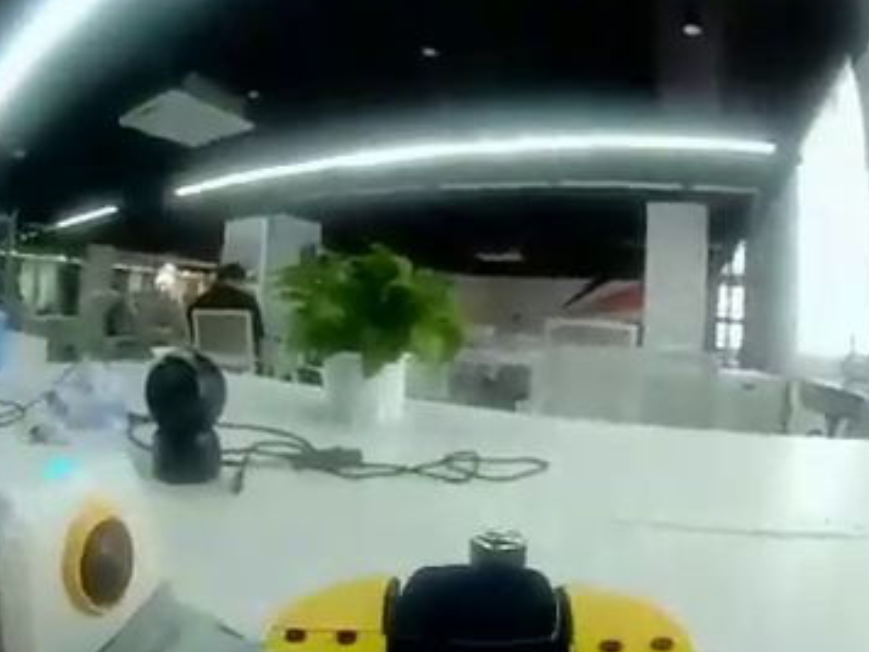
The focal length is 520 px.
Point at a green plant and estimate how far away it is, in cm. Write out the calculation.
Pixel: (367, 304)
Edge pixels: (361, 254), (381, 367)
Size in the image = √((381 - 361)² + (367 - 254)²) = 115 px
Physical size ≈ 20.3 cm
Distance = focal length × physical size / size in the image = 520 × 20.3 / 115 = 91.8 cm
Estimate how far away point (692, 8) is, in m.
2.347
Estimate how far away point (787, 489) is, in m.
0.610
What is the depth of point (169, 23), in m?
2.327
